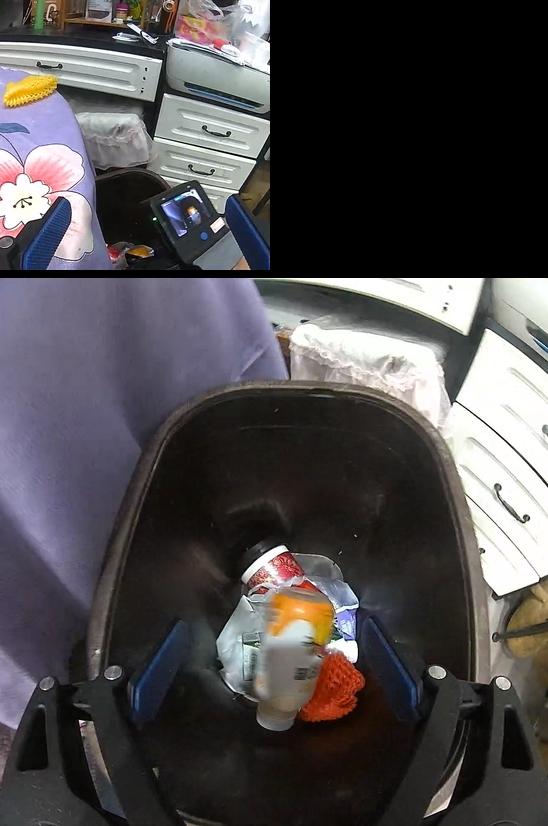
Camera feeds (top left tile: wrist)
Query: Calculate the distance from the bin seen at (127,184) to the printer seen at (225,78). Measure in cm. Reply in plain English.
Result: Straight line: 41.6 centimeters.
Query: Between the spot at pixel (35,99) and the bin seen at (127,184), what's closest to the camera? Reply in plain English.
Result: The spot at pixel (35,99) is nearer.
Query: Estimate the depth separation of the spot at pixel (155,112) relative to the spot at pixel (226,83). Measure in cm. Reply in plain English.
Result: The spot at pixel (155,112) is farther by 15.3 centimeters.
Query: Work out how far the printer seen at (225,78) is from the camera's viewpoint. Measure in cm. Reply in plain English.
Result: 58.9 centimeters or so.
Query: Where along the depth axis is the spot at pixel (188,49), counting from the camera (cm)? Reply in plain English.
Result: I'd say 57.8 centimeters.
